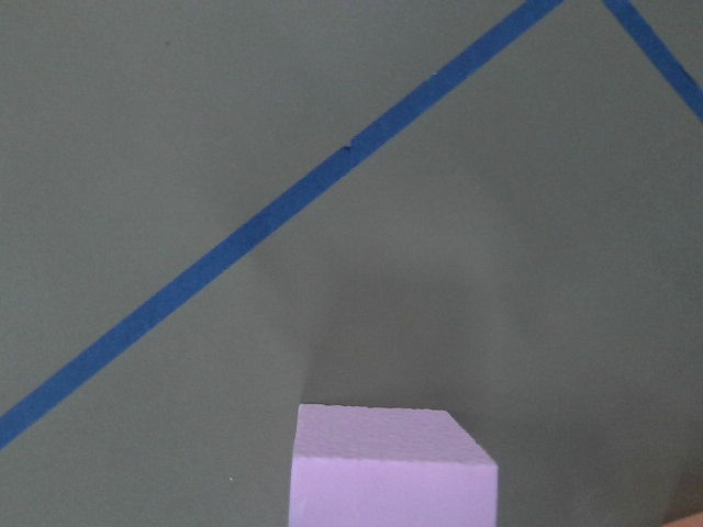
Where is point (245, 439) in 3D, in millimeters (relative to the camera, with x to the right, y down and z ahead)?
(-43, 70, 205)

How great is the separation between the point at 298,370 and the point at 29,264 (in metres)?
0.115

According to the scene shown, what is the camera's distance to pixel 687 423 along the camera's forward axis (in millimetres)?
218

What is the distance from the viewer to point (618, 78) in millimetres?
222

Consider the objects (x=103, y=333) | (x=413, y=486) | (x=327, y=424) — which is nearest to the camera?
(x=413, y=486)

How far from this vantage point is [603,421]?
0.216 metres

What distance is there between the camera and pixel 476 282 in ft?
0.703

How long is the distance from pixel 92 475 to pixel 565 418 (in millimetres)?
193

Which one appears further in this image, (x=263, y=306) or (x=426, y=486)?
(x=263, y=306)

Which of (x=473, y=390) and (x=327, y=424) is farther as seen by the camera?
(x=473, y=390)

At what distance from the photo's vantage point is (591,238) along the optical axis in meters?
0.218

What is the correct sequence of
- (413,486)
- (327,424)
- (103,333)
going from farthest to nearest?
(103,333), (327,424), (413,486)

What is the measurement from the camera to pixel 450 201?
0.704ft

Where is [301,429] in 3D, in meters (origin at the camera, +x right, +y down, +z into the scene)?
(-0.017, 0.055, 0.171)

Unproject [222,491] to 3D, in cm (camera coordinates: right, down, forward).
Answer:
(-5.2, 9.0, 20.4)

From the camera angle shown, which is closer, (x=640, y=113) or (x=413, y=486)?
(x=413, y=486)

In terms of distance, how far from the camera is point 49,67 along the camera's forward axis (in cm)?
20.5

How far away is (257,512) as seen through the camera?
0.672 feet

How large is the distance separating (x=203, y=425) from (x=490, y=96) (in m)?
0.181

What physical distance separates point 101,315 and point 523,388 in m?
0.175

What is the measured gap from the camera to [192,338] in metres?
0.205

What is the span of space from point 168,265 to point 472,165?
0.132m

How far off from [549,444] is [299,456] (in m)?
0.121
